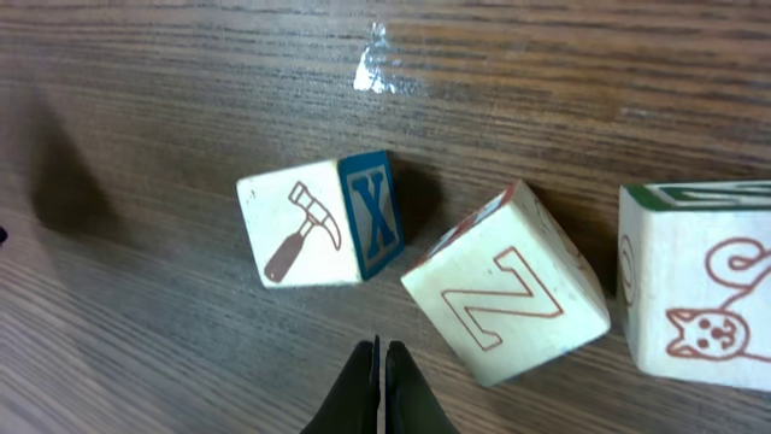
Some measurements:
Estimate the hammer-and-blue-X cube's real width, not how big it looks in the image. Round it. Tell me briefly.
Close to 1in.

